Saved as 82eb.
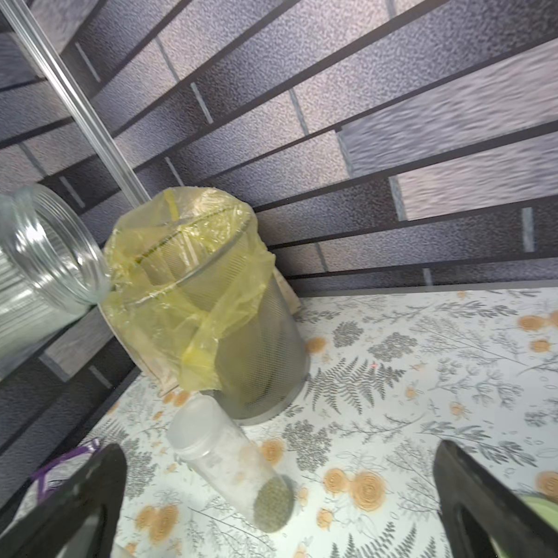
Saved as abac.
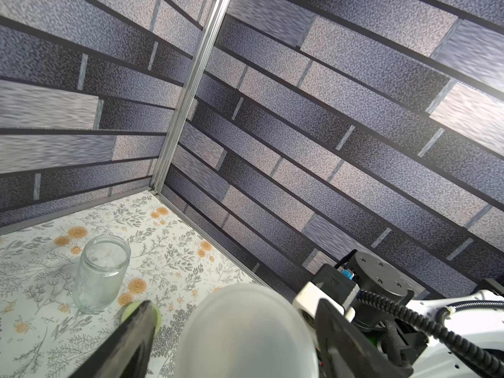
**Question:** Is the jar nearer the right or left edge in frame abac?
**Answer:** Left

